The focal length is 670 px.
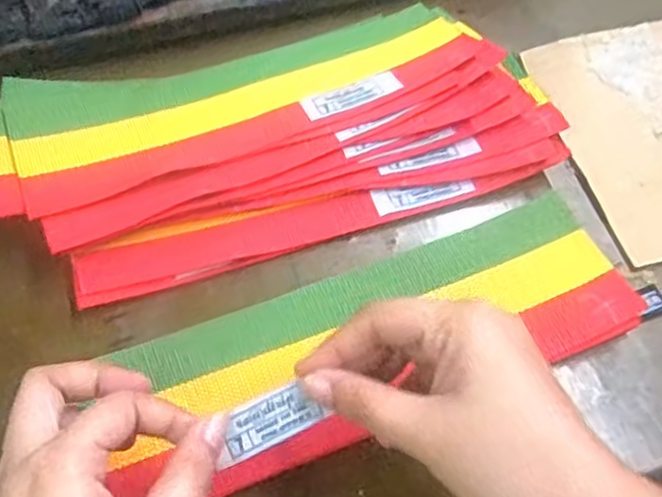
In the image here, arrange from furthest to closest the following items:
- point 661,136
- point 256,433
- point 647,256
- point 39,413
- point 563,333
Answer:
point 661,136
point 647,256
point 563,333
point 256,433
point 39,413

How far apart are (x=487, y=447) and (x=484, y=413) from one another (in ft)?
0.037

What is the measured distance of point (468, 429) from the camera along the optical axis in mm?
247

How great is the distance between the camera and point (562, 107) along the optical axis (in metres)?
0.428

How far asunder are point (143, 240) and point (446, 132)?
0.187 m

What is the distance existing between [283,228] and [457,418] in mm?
161

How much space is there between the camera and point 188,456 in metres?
0.255

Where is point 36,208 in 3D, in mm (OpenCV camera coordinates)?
(-159, -21, 346)

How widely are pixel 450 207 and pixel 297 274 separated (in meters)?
0.097

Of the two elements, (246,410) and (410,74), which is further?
(410,74)

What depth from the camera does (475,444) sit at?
246 mm

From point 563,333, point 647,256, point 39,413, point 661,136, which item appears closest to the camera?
point 39,413

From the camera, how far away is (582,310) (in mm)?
350

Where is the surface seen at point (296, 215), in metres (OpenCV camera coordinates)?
(-0.020, -0.019, 0.379)

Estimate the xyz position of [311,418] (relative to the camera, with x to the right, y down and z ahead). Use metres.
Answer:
(-0.009, 0.070, 0.285)

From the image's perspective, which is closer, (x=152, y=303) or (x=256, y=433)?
(x=256, y=433)

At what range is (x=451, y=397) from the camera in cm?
25.1

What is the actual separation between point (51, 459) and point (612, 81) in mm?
393

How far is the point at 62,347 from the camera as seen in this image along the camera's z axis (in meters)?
0.347

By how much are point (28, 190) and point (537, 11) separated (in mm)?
359

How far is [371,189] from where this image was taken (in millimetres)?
391

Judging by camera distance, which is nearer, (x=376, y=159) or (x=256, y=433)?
(x=256, y=433)

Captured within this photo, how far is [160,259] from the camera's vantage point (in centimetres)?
36.1
